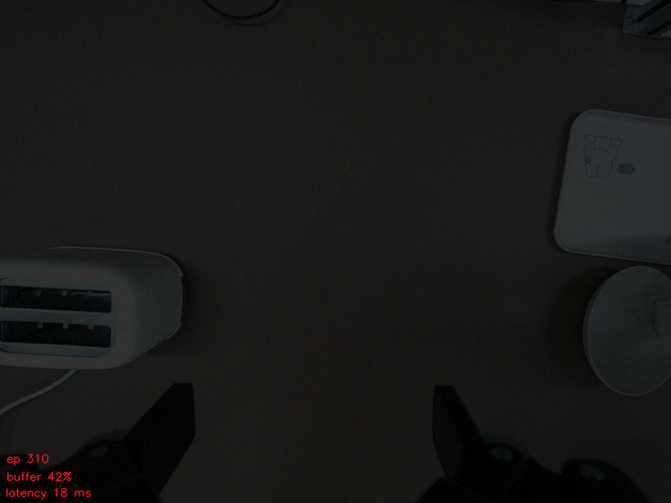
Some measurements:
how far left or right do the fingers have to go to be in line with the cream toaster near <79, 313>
Left by 11.7 inches

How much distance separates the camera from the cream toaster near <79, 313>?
18.8 inches

